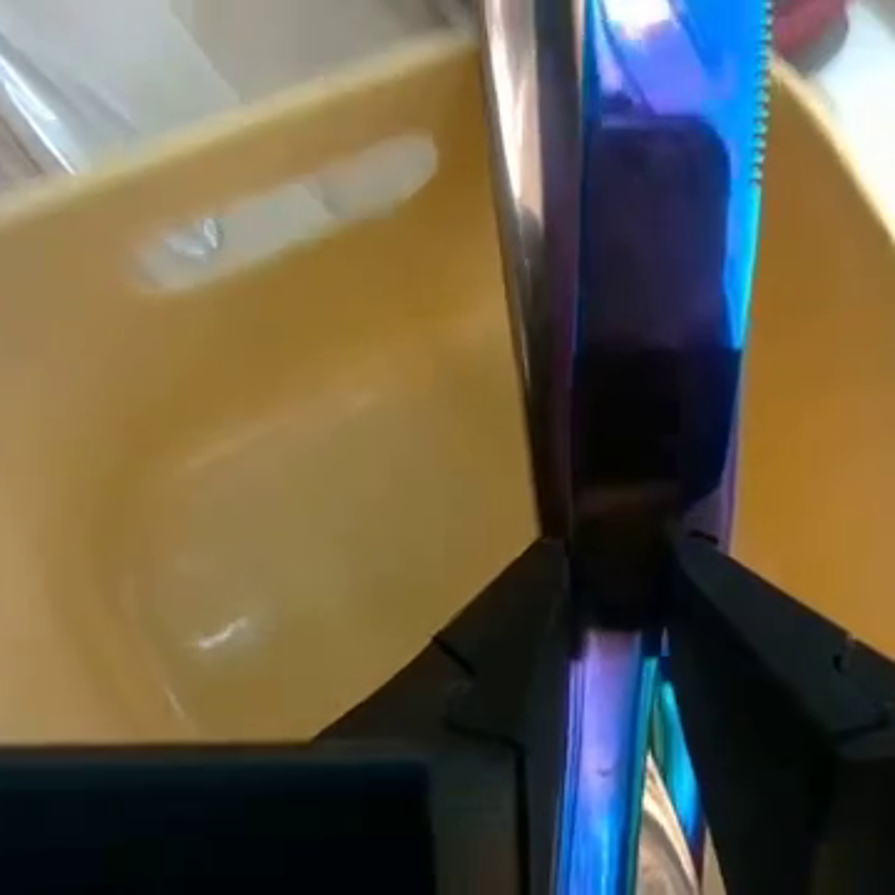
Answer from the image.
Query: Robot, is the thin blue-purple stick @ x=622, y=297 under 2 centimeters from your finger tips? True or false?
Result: False.
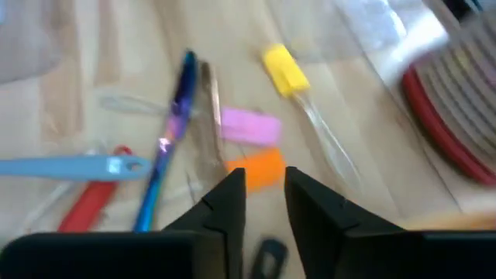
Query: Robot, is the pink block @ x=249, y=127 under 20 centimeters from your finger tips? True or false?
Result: True.
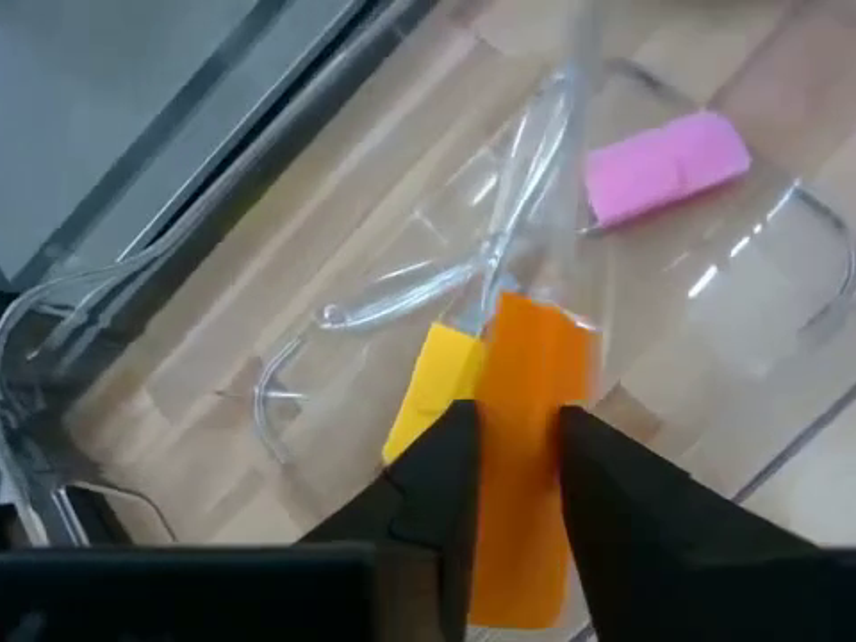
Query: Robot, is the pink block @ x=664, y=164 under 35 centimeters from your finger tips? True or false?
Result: True.
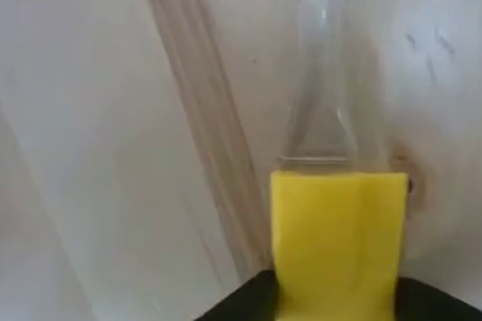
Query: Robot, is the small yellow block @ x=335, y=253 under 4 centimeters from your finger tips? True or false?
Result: True.
